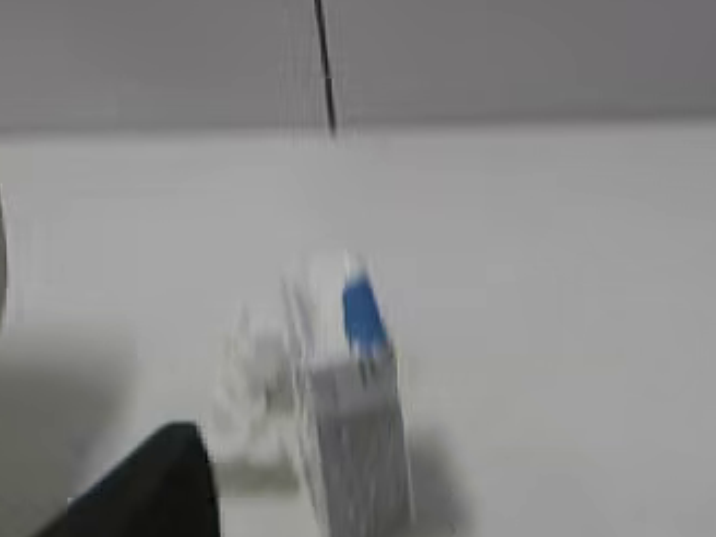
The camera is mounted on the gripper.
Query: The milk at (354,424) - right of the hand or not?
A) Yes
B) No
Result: B) No
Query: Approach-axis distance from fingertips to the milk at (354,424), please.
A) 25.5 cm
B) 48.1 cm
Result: A) 25.5 cm
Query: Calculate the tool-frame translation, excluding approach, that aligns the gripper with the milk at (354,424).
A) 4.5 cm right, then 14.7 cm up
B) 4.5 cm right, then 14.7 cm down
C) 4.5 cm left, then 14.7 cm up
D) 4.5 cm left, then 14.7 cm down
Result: D) 4.5 cm left, then 14.7 cm down
